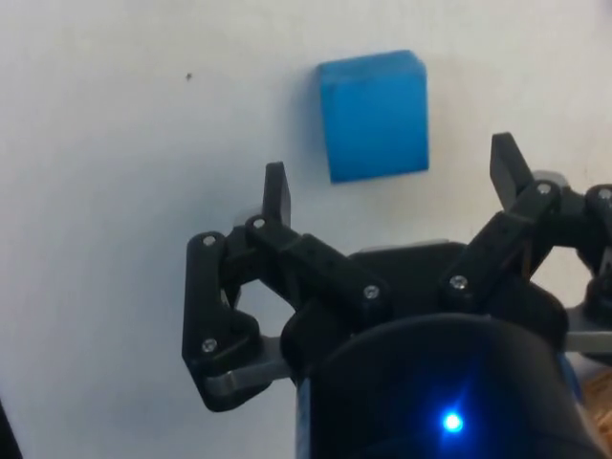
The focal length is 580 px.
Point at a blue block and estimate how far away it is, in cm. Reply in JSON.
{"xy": [376, 115], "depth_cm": 27.5}
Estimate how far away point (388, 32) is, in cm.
30.6
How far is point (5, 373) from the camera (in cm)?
40.7
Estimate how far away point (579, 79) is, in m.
0.316
